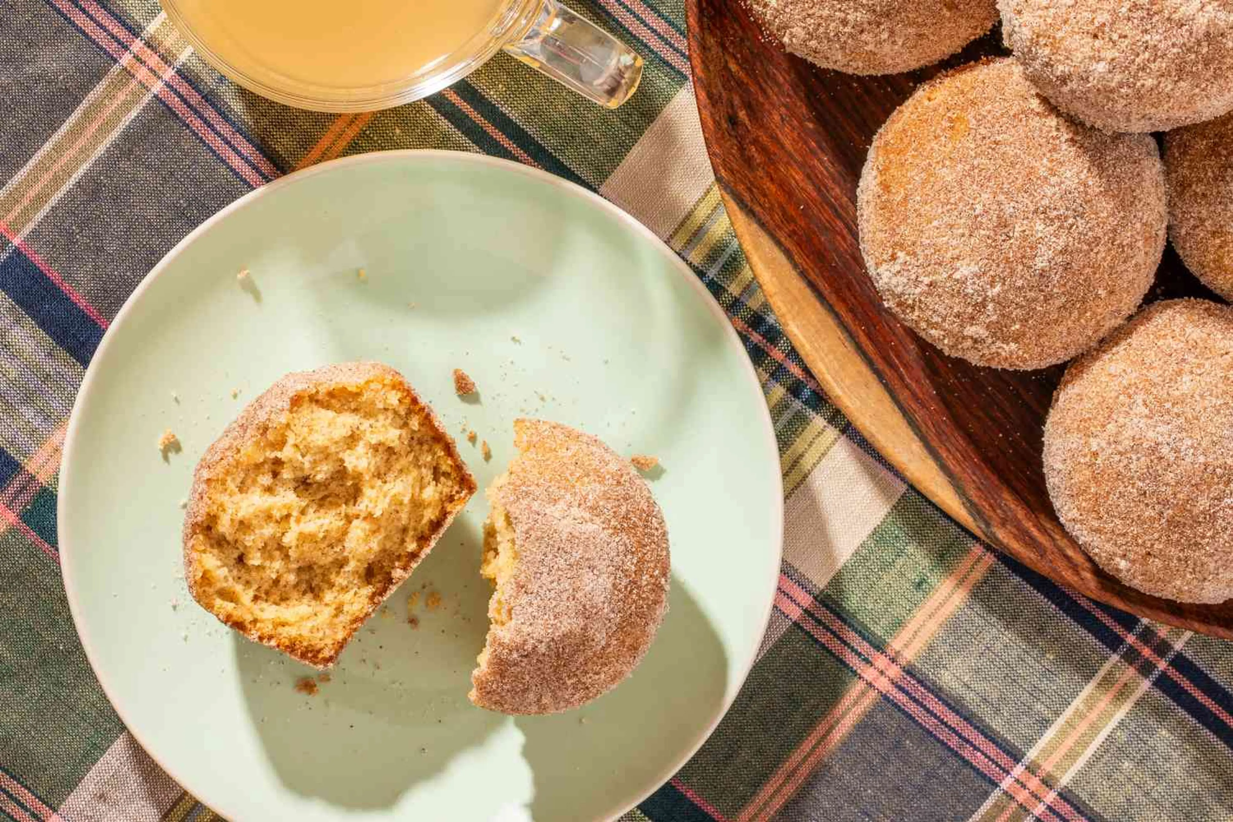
Input: Okay, the surface at (719, 651) versus the cinnamon sugar muffin at (1008, 220): which one's closer to the camera?
Output: In this photo, of the surface at (719, 651) and the cinnamon sugar muffin at (1008, 220), the one closer to the camera is the cinnamon sugar muffin at (1008, 220).
Input: Tell me the depth offset from the surface at (1057, 302) to the surface at (814, 653). Measure in cm.
Output: The surface at (814, 653) is more remote from the camera than the surface at (1057, 302) by 6.3 cm.
Input: Report the depth value at the muffin torn in half at (319, 505). Measure in cm.
Output: Measured from the camera, the muffin torn in half at (319, 505) is 37.6 cm away.
Input: What distance separates the cinnamon sugar muffin at (1008, 220) from the muffin torn in half at (319, 505)? Measure in cm.
Output: In the real scene, the cinnamon sugar muffin at (1008, 220) and the muffin torn in half at (319, 505) are separated by 18.0 cm, point to point.
Input: i need the depth for the surface at (373, 267)
Measure in cm.
Output: The surface at (373, 267) appears at a camera distance of 39.0 cm.
Input: Report the point-to-point distance between the surface at (1057, 302) and the surface at (373, 267). Measure in cm.
Output: The straight-line distance between the surface at (1057, 302) and the surface at (373, 267) is 17.1 cm.
